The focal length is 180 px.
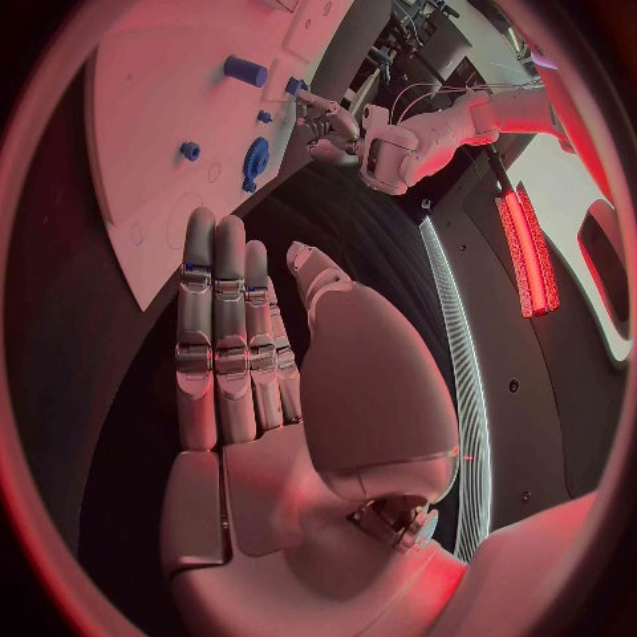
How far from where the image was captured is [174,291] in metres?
0.230

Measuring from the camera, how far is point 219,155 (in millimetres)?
166

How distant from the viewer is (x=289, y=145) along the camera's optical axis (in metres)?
0.372

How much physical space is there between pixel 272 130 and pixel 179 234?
218mm

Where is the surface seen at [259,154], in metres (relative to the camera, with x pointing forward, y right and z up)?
(0.233, -0.086, 0.210)

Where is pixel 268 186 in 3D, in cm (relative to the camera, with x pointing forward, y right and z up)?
(40.8, -11.5, 27.4)

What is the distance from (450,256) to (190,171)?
9.632 feet

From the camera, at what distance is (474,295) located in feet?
5.044

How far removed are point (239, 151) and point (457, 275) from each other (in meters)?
2.619

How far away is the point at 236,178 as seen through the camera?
23.5cm

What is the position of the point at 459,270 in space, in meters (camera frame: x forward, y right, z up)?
(1.863, 1.934, 0.514)

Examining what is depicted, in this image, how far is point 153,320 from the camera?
0.201 meters

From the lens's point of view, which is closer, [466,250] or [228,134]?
[228,134]

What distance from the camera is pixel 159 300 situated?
0.200 meters

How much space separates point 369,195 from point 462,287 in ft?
4.732

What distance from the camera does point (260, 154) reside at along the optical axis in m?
0.235

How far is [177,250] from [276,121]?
24.0 cm

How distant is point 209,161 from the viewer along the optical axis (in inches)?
6.08

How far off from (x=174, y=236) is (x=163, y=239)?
19 millimetres
